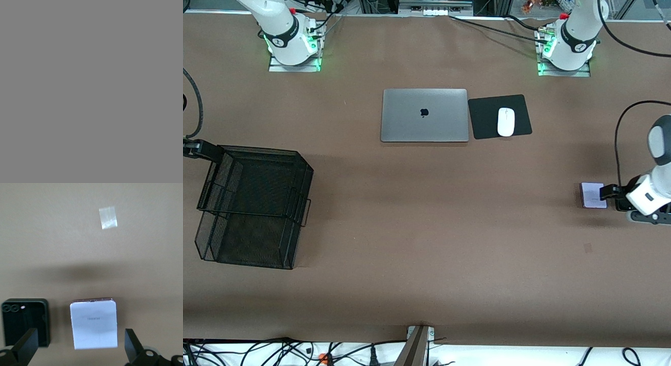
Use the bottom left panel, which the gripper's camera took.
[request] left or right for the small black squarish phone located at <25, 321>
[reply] Left, that's it.
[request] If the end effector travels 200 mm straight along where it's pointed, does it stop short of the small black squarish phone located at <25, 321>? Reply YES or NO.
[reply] NO.
